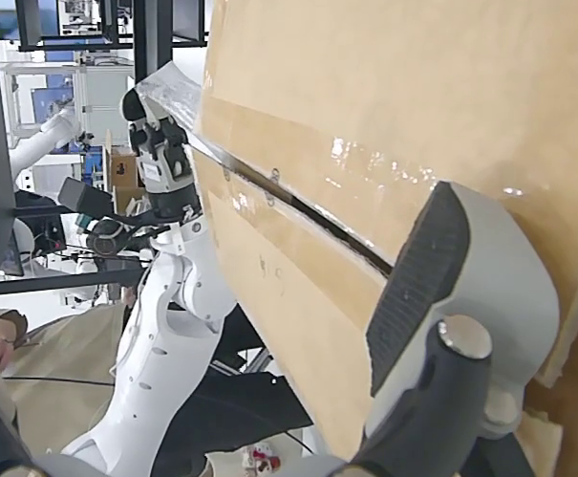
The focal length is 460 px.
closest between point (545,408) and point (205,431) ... Point (545,408)
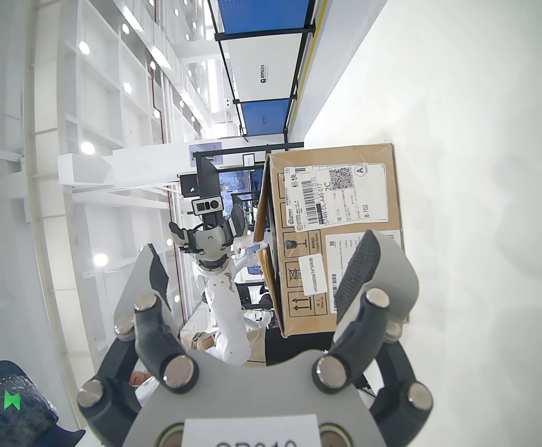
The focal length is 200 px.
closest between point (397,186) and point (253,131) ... Point (397,186)
